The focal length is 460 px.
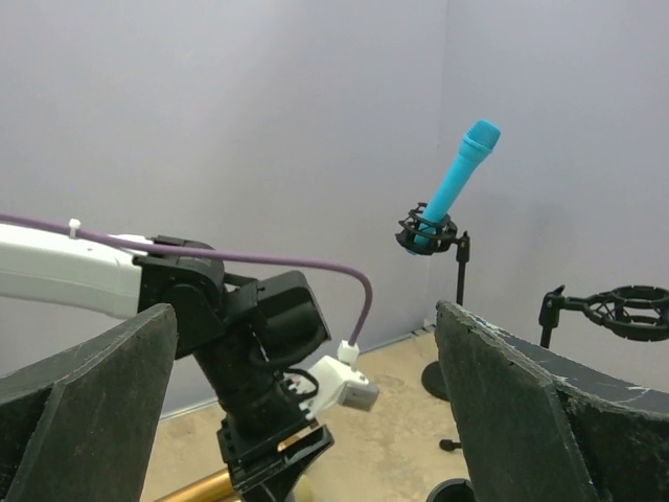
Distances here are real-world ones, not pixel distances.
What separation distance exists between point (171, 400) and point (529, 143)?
75.7 cm

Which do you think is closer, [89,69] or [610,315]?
[610,315]

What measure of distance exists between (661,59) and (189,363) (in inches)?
32.44

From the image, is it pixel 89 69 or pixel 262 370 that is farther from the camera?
pixel 89 69

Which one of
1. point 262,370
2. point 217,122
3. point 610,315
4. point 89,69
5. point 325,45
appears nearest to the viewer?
point 262,370

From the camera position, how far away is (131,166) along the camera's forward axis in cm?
66.2

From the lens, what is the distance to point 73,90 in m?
0.60

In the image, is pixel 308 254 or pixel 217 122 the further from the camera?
pixel 308 254

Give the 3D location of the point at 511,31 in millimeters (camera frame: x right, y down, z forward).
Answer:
(286, -355, 754)

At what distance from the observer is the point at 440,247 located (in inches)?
28.91

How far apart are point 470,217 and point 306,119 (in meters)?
0.37

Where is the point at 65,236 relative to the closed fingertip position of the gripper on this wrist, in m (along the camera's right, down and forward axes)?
(-0.203, -0.039, 0.199)

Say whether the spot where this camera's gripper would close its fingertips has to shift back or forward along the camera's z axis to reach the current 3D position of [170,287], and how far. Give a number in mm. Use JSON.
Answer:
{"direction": "forward", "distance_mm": 192}

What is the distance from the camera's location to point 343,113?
813 mm

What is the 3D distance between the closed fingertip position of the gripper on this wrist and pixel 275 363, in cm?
25.8

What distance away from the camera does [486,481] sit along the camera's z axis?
0.332 feet

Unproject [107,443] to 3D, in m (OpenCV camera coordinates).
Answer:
(-0.052, 0.044, 0.099)

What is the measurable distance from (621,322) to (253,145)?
56.2 cm

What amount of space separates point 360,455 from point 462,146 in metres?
0.48

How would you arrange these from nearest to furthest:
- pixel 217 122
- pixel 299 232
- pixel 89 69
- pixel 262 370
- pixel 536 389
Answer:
pixel 536 389 < pixel 262 370 < pixel 89 69 < pixel 217 122 < pixel 299 232

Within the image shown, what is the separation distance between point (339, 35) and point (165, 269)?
585 mm

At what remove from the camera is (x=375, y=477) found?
2.088ft

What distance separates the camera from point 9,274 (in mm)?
323

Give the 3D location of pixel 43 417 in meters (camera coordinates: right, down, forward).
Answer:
(-0.052, 0.030, 0.077)

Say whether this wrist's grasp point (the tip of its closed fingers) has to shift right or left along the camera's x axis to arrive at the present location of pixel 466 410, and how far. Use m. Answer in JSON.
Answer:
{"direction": "right", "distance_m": 0.043}

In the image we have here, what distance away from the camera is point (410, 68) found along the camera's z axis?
85.5 centimetres

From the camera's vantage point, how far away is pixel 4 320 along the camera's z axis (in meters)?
0.64
